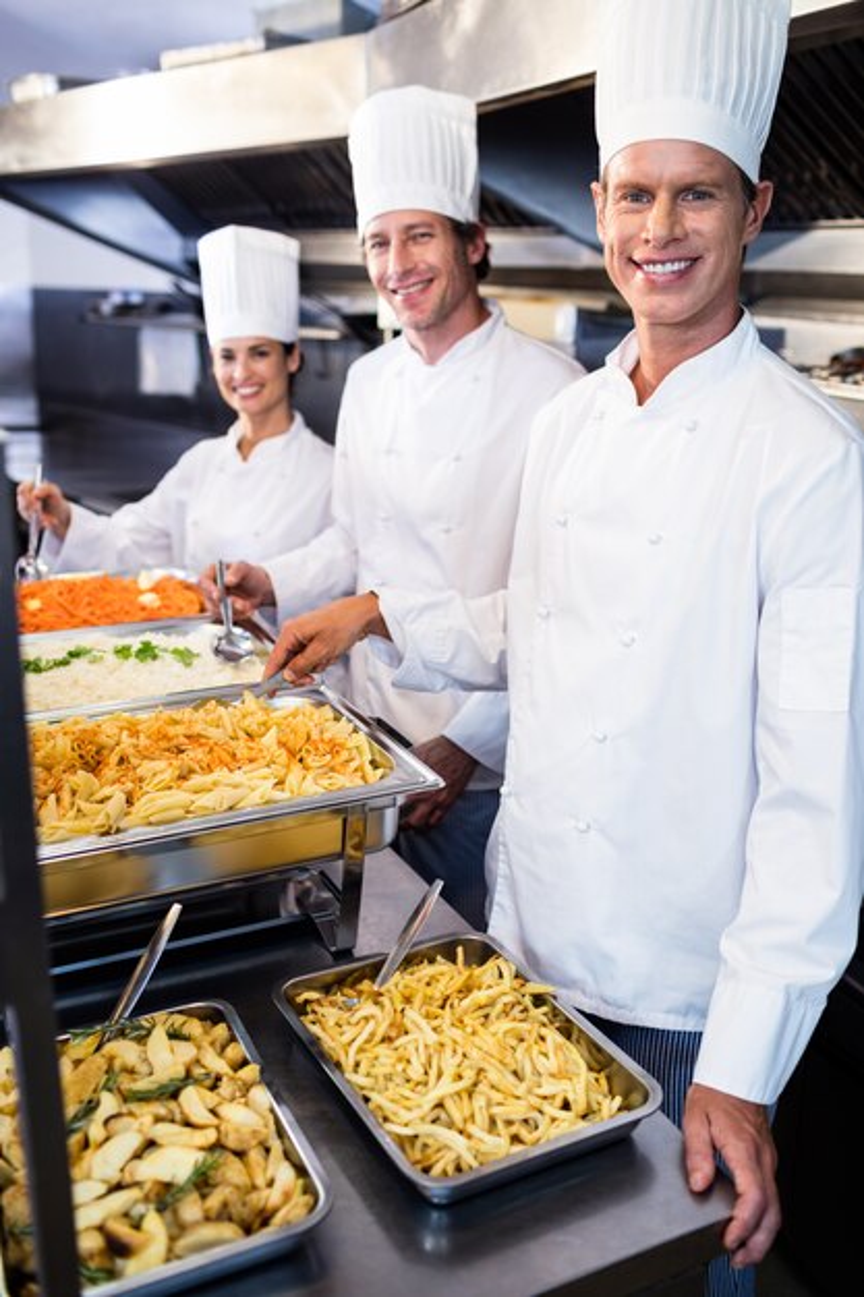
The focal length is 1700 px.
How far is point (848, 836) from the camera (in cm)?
176.2
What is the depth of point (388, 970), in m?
1.792
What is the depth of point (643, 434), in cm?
198.3
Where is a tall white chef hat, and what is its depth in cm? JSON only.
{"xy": [415, 154], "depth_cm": 273.8}
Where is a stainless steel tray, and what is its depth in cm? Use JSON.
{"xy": [237, 827], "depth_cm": 184.5}
